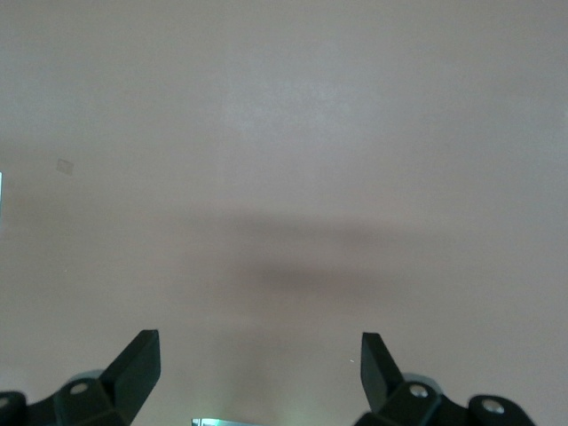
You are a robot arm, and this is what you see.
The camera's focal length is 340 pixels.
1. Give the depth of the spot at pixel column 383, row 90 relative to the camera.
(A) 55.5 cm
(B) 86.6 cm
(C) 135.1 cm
A
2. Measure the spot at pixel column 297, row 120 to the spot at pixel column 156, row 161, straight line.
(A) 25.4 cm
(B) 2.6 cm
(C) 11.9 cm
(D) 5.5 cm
A
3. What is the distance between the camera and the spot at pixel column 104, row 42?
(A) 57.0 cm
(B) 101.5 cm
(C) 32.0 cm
A
